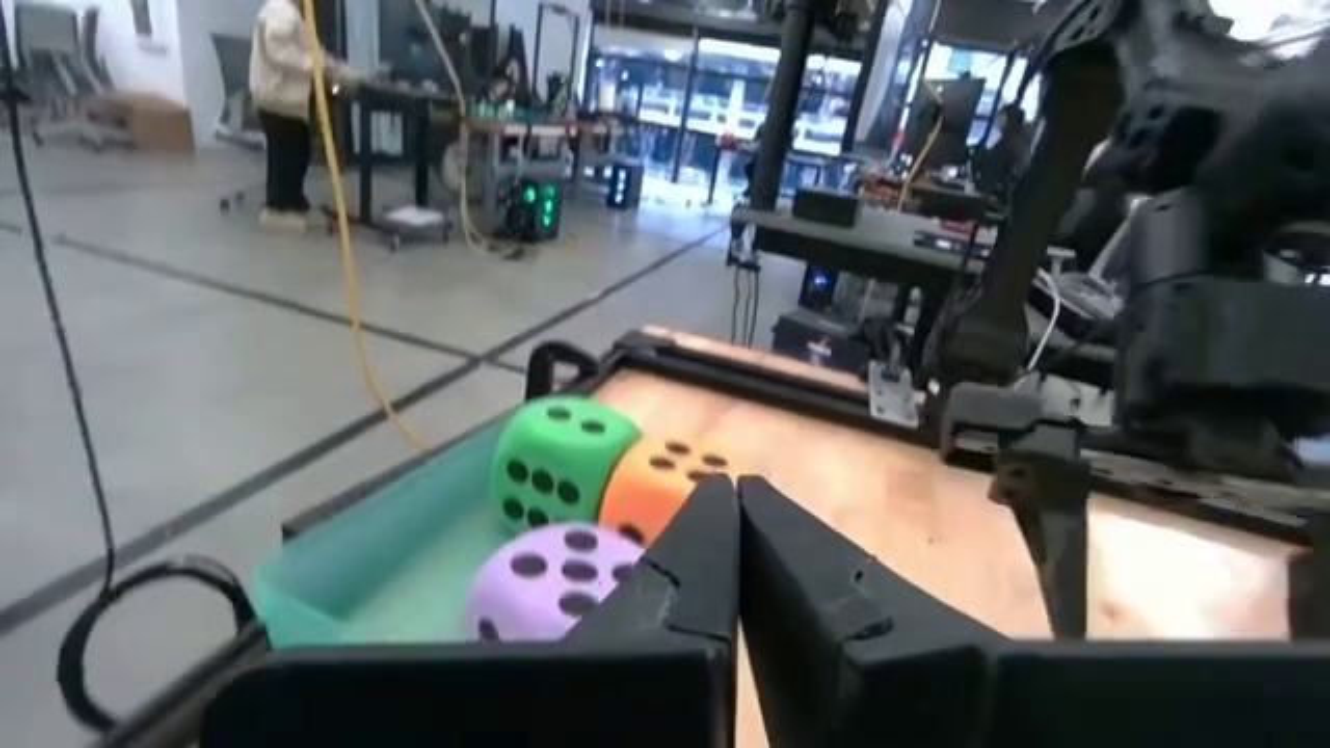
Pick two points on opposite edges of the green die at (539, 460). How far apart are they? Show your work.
Actual span ≈ 7.8 cm
Opposite edges: (497, 439), (603, 493)
Apparent span = √((603 - 497)² + (493 - 439)²) = 119 px
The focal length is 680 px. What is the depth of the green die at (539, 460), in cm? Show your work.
Distance = focal length × actual span / apparent span = 680 × 7.8 / 119 = 44.6 cm
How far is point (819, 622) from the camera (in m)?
0.064
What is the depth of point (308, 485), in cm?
183.7
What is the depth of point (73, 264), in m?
3.015
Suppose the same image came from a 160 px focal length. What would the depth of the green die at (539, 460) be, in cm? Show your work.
Distance = focal length × actual span / apparent span = 160 × 7.8 / 119 = 10.5 cm
